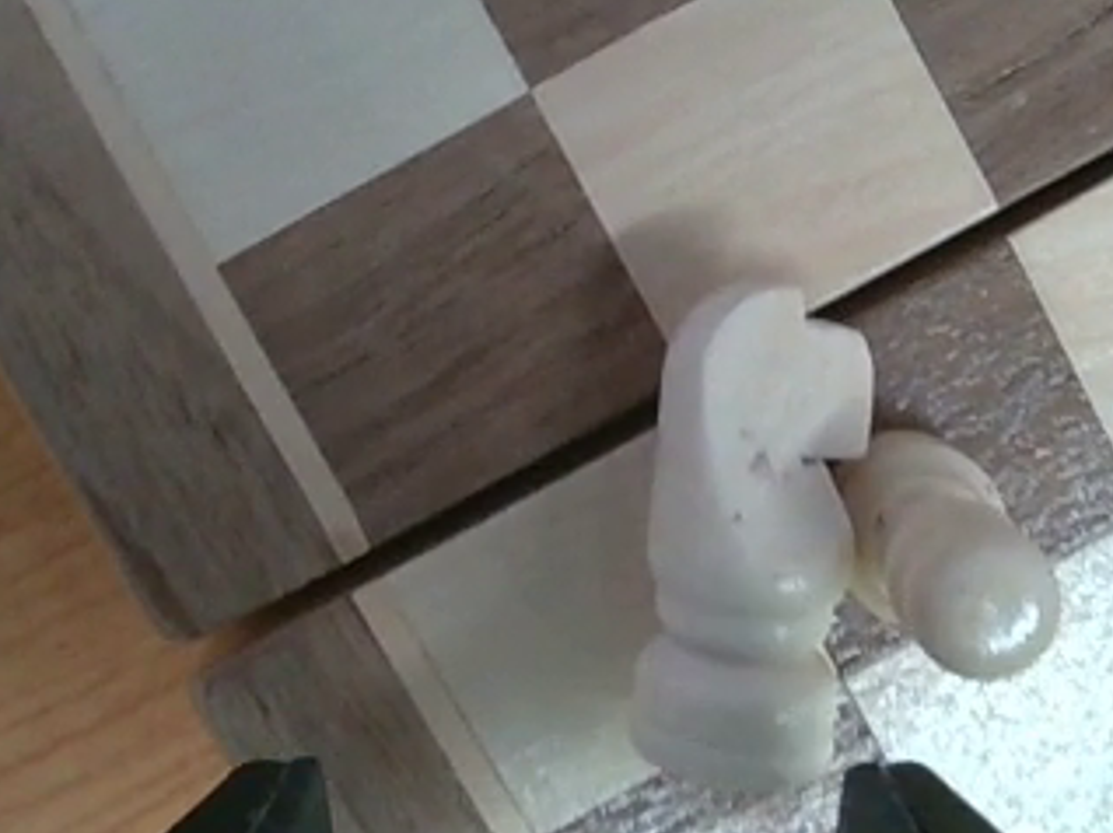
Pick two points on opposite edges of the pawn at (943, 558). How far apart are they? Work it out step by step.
Real size ≈ 1.2 cm
Edge pixels: (885, 617), (999, 504)
Size in the image = √((999 - 885)² + (617 - 504)²) = 161 px
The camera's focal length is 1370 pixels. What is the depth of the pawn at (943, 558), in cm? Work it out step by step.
Depth = focal length × real size / size in the image = 1370 × 1.2 / 161 = 10.2 cm
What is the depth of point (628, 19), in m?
0.116
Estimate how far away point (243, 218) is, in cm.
11.6
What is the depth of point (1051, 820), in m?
0.123
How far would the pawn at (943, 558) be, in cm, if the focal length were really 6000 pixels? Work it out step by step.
Depth = focal length × real size / size in the image = 6000 × 1.2 / 161 = 44.7 cm
